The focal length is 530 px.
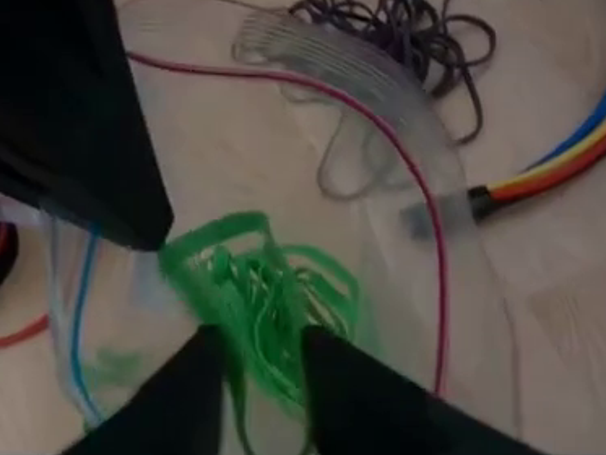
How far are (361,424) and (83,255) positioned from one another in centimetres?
27.6

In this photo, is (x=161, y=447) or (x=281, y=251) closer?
(x=161, y=447)

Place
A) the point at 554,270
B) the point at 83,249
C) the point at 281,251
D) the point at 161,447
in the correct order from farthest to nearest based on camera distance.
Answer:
the point at 83,249 > the point at 281,251 > the point at 554,270 > the point at 161,447

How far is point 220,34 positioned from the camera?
1.192 feet

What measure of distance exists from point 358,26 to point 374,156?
0.093m

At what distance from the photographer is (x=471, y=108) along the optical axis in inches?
11.89

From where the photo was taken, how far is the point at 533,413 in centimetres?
23.6

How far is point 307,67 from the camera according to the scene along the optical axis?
1.101 feet

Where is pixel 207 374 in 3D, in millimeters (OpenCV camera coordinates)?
(-15, 23, 81)

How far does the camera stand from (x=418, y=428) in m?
0.067

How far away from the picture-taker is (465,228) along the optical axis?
10.84 inches

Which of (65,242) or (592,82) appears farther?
(65,242)

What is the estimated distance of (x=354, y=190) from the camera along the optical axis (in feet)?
0.968

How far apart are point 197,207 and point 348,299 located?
0.106 metres

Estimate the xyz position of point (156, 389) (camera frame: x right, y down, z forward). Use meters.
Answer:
(-0.021, 0.023, 0.072)

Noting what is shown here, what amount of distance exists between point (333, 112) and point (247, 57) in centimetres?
7.7

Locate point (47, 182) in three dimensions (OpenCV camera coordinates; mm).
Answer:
(-49, -9, 96)

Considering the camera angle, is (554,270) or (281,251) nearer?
(554,270)

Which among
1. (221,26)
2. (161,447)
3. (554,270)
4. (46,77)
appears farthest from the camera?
(221,26)

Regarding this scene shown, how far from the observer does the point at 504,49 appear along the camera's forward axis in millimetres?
313

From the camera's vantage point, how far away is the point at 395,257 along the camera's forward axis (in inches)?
10.84

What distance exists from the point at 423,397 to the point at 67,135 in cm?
7.4

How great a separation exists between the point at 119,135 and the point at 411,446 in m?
0.078
